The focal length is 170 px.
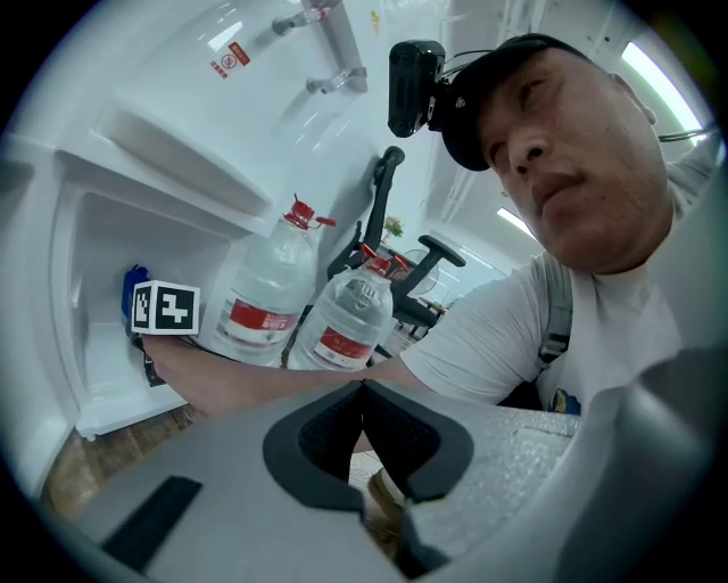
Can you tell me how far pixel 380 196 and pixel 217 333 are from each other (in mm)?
829

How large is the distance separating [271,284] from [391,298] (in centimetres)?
38.2

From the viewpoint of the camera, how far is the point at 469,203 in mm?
3399

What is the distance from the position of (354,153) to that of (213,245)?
831 mm

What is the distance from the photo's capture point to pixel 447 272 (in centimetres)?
421.9

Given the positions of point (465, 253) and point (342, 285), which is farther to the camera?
point (465, 253)

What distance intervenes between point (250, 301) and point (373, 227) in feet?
2.025

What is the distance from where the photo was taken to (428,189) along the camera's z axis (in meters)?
2.747

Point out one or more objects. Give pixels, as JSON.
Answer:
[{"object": "clear water bottles", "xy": [261, 300]}]

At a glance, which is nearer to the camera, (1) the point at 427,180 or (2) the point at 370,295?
(2) the point at 370,295

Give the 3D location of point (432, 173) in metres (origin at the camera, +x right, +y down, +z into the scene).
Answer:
(1.148, -1.994, 2.471)

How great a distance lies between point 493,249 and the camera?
3.932 meters

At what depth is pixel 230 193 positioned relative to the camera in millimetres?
149

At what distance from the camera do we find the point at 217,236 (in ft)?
0.685

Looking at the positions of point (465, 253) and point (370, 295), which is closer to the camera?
point (370, 295)

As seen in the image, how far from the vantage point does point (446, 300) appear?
4.202 m

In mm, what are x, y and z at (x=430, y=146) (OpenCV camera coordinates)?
(795, -1762, 1647)

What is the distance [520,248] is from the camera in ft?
11.691
